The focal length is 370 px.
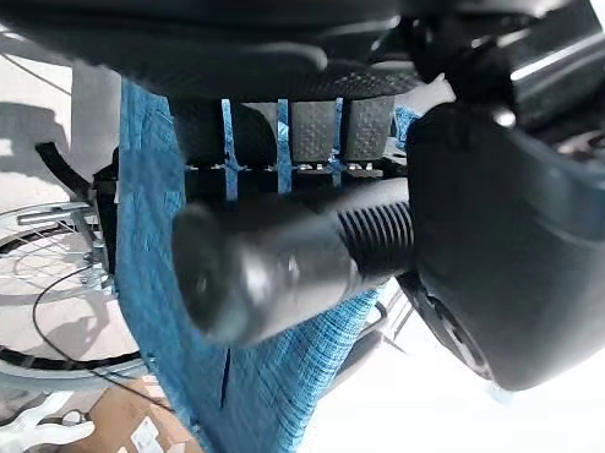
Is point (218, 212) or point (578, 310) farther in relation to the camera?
point (218, 212)

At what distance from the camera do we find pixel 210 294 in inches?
3.29

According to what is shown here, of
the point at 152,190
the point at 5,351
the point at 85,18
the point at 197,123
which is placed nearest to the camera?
the point at 85,18

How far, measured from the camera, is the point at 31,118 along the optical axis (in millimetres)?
715

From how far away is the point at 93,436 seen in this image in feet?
4.096

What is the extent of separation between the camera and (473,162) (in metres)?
0.067

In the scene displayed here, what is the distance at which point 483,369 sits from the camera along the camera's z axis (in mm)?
93

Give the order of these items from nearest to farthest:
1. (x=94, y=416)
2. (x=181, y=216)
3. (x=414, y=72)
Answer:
(x=414, y=72) < (x=181, y=216) < (x=94, y=416)

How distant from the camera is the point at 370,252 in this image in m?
0.099

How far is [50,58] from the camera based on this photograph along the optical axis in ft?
2.289

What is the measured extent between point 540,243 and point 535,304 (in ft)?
0.043

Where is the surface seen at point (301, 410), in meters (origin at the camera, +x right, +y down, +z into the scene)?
(-0.001, 0.128, 0.259)

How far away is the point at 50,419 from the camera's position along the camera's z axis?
45.42 inches

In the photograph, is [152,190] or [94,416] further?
[94,416]

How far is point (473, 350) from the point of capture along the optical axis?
0.301 ft

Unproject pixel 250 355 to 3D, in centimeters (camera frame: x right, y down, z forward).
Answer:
(-4.3, 10.6, 30.5)

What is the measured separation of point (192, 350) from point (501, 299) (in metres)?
0.375

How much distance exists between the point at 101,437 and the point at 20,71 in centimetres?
115.3

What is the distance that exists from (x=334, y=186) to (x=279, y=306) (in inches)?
1.87

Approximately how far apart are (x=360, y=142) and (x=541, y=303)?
0.271 feet

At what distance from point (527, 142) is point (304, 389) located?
23.5cm

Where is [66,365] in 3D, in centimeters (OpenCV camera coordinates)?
(-35.1, 20.6, 54.9)

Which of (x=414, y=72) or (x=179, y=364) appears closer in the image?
(x=414, y=72)
